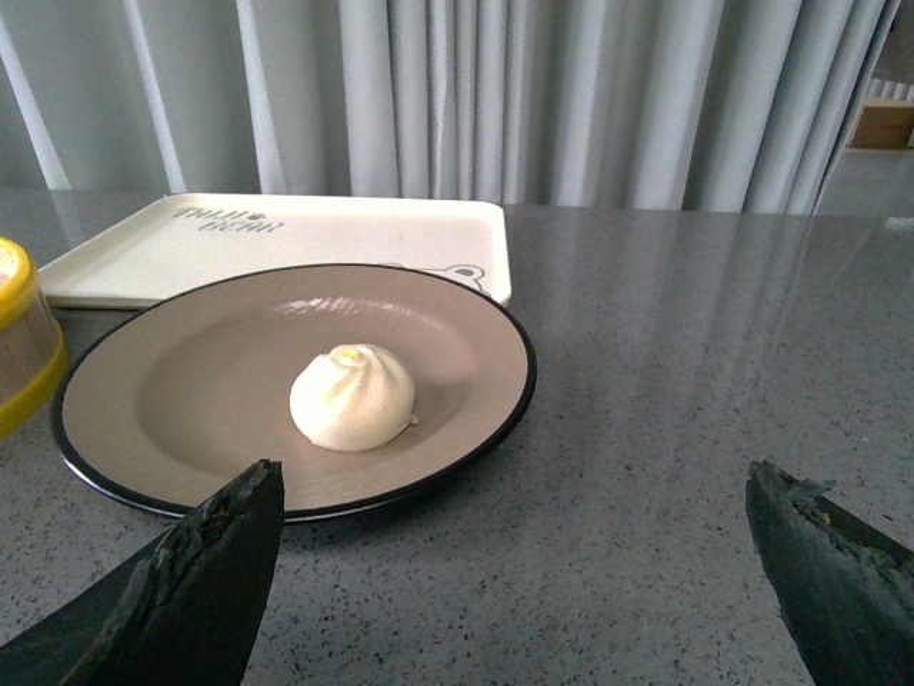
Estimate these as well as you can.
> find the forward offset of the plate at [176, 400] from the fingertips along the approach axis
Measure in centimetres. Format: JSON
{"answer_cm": 16}
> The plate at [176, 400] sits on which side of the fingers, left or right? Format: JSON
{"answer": "left"}
